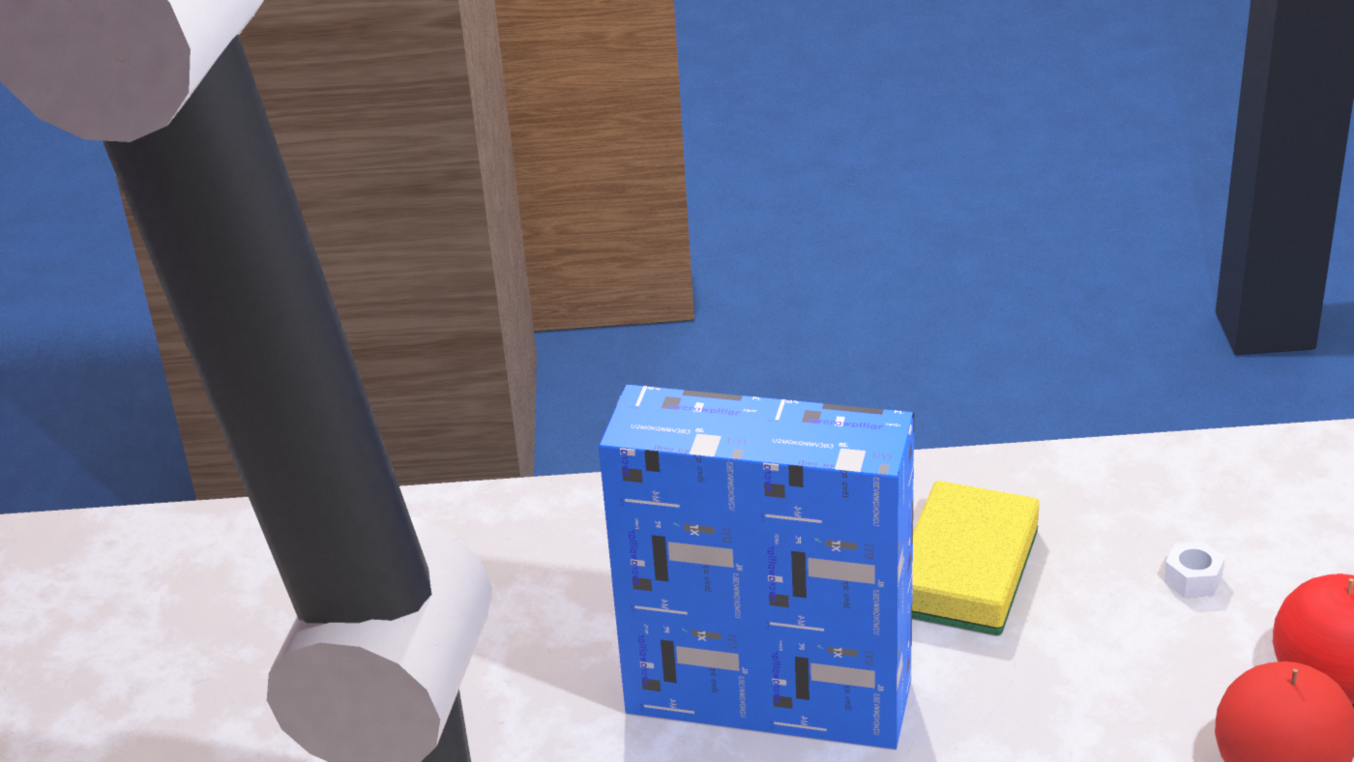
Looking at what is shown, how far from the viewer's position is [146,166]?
0.862 meters

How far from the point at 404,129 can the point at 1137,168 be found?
1.313m

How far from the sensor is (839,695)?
1.195m

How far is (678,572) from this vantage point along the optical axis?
3.832ft

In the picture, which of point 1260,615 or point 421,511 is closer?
point 1260,615

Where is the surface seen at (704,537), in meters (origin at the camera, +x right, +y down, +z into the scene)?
(0.015, 0.086, 1.148)

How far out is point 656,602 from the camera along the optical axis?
3.891 feet

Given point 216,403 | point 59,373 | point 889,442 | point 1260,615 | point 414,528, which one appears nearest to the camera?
point 216,403

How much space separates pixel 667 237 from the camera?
2609mm

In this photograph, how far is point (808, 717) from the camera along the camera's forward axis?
1.211 meters

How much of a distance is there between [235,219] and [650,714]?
480 mm

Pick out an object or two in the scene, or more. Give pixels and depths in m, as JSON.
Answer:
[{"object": "nut", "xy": [1187, 565], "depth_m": 1.319}]

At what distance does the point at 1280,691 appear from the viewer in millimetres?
1133

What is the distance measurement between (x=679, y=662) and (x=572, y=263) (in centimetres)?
145.7

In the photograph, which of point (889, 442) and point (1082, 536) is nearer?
point (889, 442)

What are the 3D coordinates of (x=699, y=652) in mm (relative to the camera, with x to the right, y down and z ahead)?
(13, 157, 1201)

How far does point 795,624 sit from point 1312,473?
428 mm

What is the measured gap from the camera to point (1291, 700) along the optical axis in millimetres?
1128
